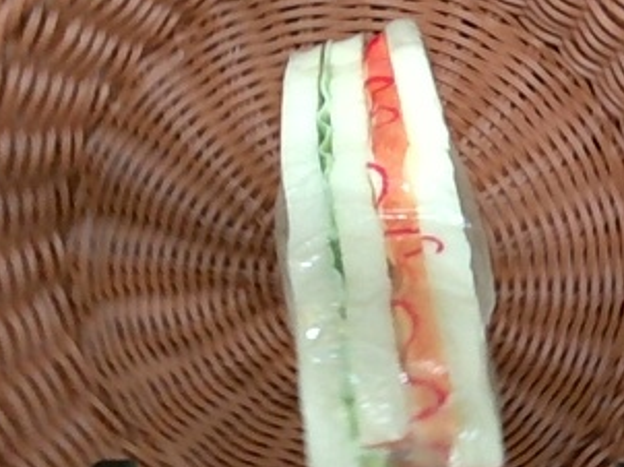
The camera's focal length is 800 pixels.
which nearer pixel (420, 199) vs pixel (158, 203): pixel (420, 199)
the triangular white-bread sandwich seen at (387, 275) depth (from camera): 8.1 inches
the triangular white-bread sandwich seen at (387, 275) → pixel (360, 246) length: 0.4 inches
